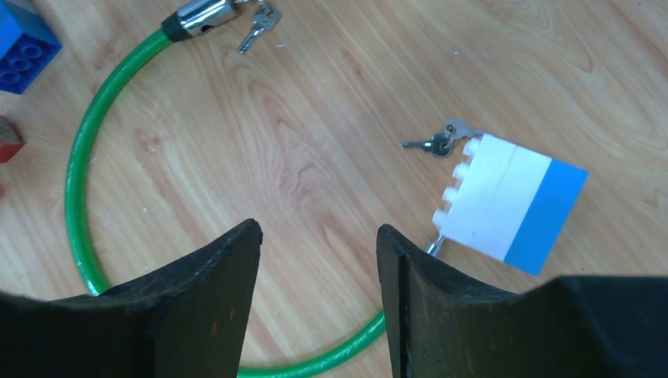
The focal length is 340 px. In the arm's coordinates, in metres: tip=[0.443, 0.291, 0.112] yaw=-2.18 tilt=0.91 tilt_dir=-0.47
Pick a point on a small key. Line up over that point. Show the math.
Small key: at (265, 16)
Spot straight below the gripper: (348, 214)
Error right in the picture ≈ -0.060 m
Error up in the picture ≈ 0.149 m
Picture right, in the arm's axes = (cos(yaw), sin(yaw)) = (cos(-2.18), sin(-2.18)) = (-0.572, -0.820)
Picture up, in the arm's axes = (-sin(yaw), cos(yaw)) = (0.820, -0.572)
Move = error right × picture right + error up × picture up = -0.060 × (-0.572, -0.820) + 0.149 × (0.820, -0.572) = (0.156, -0.036) m
Goal = tip + move = (0.443, 0.291) + (0.156, -0.036) = (0.599, 0.255) m
Length of the move = √(0.156² + (-0.036)²) = 0.160 m
Lined up to begin with (within 0.02 m)? 0.160 ≥ 0.02, so no
